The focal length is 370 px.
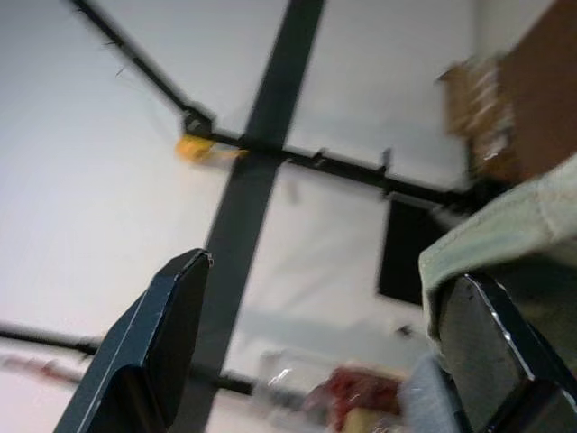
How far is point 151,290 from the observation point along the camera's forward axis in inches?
3.22

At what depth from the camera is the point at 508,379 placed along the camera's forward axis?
0.233 ft

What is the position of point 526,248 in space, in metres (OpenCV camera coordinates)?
(0.058, 0.008, 0.090)

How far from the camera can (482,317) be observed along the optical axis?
0.267 ft

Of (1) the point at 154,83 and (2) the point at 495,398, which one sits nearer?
(2) the point at 495,398

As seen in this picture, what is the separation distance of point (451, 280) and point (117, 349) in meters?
0.079

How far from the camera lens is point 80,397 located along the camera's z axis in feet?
0.200

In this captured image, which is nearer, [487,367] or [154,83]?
[487,367]

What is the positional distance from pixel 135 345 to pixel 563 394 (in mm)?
75

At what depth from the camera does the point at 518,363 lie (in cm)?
6.9

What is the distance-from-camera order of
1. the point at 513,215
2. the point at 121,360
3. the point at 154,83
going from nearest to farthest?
1. the point at 121,360
2. the point at 513,215
3. the point at 154,83

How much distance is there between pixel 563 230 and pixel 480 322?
1.21 inches

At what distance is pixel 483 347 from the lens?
0.080 metres

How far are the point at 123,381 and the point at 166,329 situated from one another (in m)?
0.012

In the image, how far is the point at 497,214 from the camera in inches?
3.89

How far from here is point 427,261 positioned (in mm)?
103

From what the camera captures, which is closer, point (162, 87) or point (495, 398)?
point (495, 398)

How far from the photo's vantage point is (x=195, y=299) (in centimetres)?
9.4

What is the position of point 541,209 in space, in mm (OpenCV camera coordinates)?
(61, -2, 90)

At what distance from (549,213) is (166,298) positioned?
0.092 meters

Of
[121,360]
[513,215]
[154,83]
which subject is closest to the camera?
[121,360]

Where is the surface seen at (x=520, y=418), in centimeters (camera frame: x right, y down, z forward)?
(4.3, 3.8, 6.9)

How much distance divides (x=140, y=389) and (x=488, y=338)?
7.1 cm
